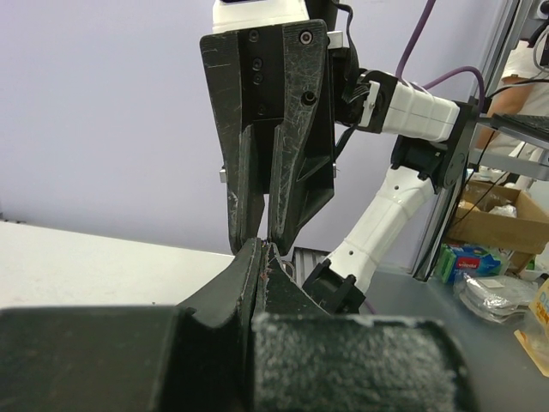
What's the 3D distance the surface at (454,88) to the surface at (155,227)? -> 72.9 cm.
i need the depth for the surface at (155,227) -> 83.3 cm.
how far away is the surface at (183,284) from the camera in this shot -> 66.5 cm.
